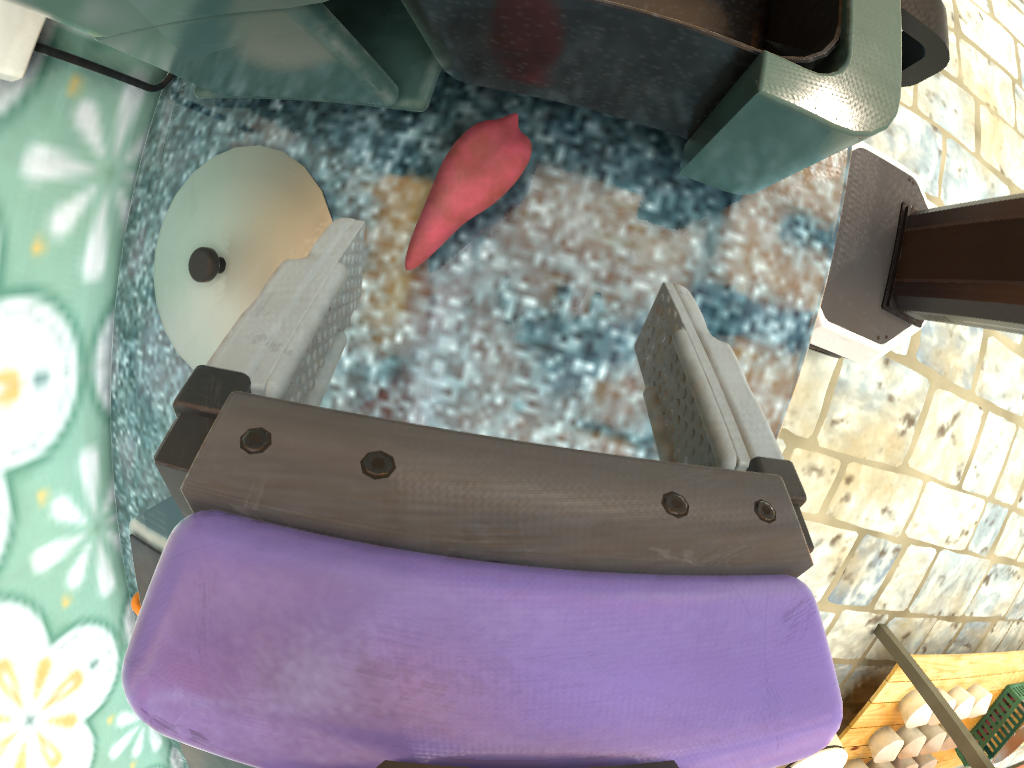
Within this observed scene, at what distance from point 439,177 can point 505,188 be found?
0.04 metres

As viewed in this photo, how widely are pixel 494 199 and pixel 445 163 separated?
0.129 feet

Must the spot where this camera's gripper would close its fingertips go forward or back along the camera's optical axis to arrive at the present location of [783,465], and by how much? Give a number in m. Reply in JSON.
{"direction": "back", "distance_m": 0.059}

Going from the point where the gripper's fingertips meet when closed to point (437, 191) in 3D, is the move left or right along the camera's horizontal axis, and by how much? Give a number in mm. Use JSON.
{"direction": "left", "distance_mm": 46}

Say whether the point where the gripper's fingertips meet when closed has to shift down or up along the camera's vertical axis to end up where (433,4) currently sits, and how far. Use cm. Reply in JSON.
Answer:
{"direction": "up", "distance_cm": 14.6}

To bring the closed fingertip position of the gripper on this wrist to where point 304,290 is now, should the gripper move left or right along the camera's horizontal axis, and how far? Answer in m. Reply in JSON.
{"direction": "left", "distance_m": 0.047}

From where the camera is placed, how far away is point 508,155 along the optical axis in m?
0.27

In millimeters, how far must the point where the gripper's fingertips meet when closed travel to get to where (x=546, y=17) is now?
133

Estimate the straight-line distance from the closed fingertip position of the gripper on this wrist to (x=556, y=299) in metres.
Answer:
0.18

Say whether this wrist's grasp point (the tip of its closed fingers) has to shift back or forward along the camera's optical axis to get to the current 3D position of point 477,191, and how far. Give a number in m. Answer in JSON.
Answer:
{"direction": "forward", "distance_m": 0.126}

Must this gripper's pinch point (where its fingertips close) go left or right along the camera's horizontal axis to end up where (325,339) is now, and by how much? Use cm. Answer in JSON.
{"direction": "left", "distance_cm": 4.7}

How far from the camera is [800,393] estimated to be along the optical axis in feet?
3.55

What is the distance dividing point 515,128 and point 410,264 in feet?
0.37

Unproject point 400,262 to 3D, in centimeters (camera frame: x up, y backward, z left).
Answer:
(8.8, -33.4, 8.1)

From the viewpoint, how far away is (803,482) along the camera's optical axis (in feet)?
3.69

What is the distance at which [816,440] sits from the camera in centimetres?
110.0

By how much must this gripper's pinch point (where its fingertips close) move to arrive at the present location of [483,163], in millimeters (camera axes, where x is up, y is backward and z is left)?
(103, -121, 17)

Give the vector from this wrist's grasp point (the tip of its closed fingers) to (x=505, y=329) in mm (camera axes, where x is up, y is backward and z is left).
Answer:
(7, -185, 4)

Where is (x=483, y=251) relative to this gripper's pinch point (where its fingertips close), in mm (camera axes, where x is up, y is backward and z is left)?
(61, -176, 19)

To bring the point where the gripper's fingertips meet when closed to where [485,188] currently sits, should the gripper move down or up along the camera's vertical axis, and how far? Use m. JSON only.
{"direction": "up", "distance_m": 0.088}
